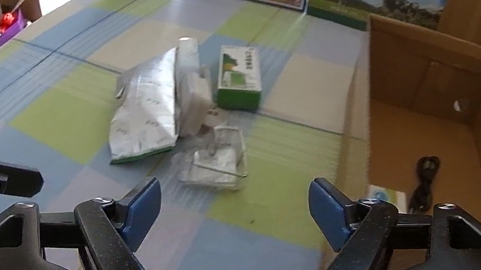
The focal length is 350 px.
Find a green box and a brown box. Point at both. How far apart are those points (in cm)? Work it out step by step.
Green box: at (239, 77), depth: about 44.2 cm
Brown box: at (450, 98), depth: about 42.0 cm
Gap in the image plane: about 30.0 cm
Depth gap = 44.2 - 42.0 = 2.2 cm
Total distance = sqrt(gap in the image plane^2 + depth gap^2) = sqrt(30.0^2 + 2.2^2) = 30.1 cm
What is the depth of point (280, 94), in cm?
46.6
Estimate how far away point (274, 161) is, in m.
0.37
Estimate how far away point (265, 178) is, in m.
0.35
